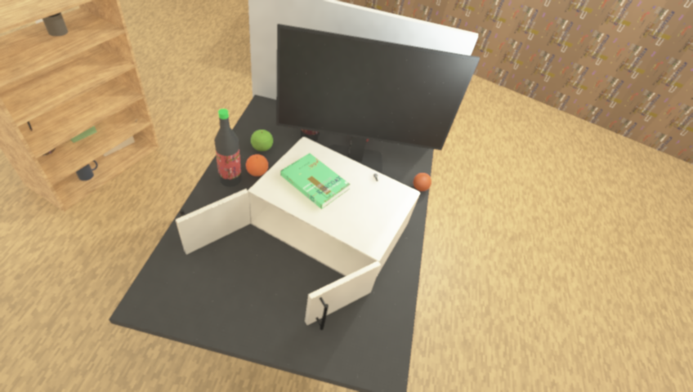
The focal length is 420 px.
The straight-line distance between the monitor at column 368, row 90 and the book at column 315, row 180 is 0.35 m.
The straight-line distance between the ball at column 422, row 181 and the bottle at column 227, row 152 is 0.69 m.
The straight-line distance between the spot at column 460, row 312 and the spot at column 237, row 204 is 1.31 m.
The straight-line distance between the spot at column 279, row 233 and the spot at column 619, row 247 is 2.16 m.
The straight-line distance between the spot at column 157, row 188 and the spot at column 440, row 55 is 1.74 m.
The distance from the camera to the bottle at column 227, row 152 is 1.34 m.
